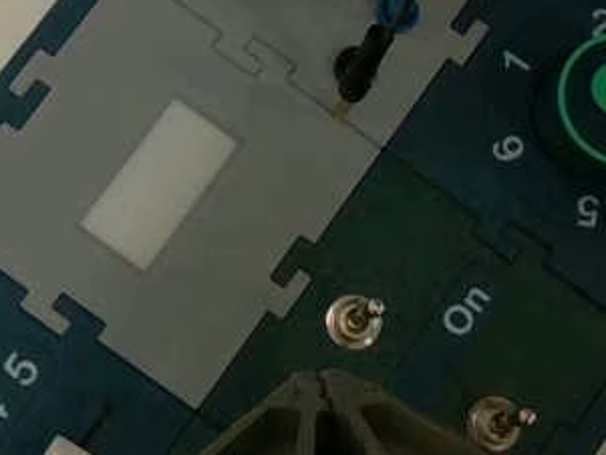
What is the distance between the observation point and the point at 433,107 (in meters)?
0.264

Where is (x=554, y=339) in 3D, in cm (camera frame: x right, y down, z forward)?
(7.4, 3.3, 26.0)

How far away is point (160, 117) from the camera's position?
254 mm

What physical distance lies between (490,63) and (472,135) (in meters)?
0.023

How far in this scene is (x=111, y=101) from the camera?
0.830ft

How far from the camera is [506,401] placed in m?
0.255

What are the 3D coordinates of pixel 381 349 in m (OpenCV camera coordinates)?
(0.022, 0.036, 0.254)

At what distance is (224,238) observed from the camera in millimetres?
252

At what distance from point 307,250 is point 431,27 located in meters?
0.078

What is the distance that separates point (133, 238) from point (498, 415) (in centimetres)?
11.7

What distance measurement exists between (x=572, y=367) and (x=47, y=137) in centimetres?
16.8

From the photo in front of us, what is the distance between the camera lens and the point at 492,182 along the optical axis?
0.263 metres

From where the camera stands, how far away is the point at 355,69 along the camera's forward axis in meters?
0.254

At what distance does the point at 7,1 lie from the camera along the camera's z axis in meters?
0.335

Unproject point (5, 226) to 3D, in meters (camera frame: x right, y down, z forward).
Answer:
(-0.085, 0.000, 0.245)

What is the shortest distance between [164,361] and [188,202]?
1.82 inches

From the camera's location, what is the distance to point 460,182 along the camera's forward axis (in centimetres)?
26.2
